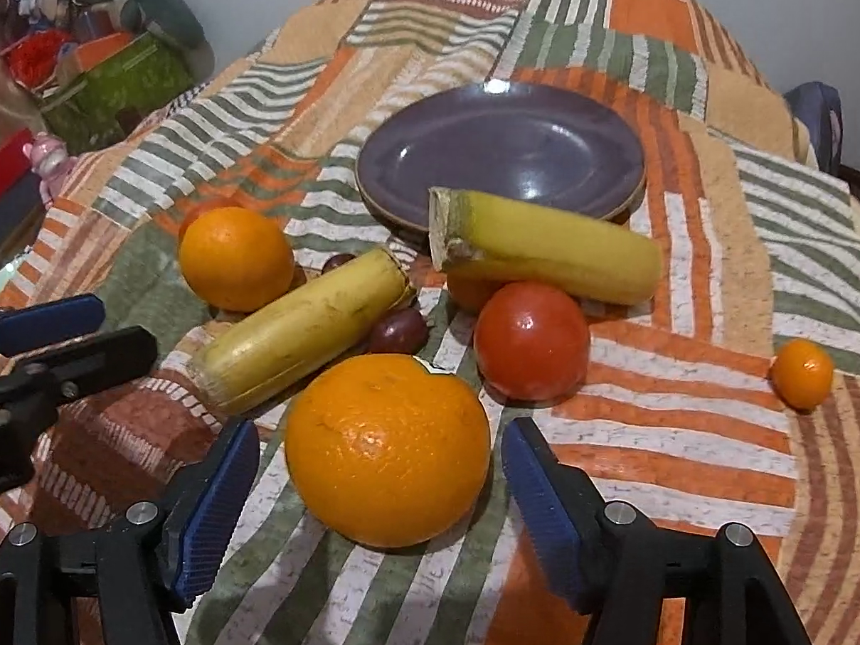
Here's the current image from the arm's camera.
Does the orange at <388, 441> stretch wider than 49 mm?
yep

Report the depth value at the orange at <388, 441>.
116 mm

Tell me the distance from the camera to the purple plate at <550, 146>.
265 mm

